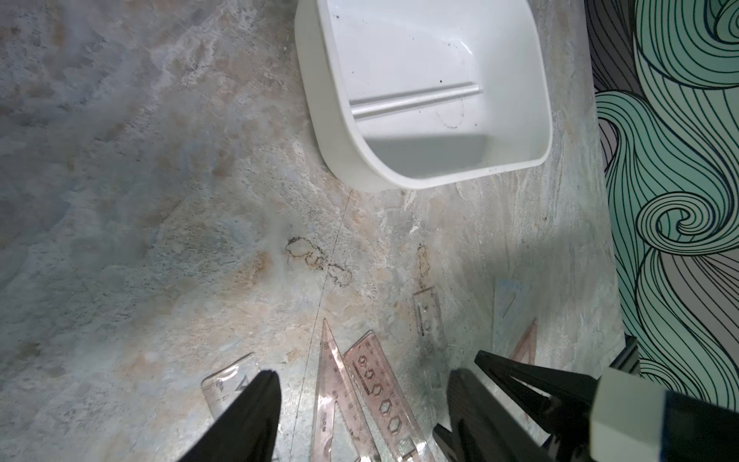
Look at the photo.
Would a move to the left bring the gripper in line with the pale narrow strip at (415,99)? No
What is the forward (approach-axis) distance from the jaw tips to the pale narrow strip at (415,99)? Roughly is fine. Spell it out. Twenty-one centimetres
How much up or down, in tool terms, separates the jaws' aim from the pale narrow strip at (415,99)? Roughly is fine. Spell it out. Eight centimetres up
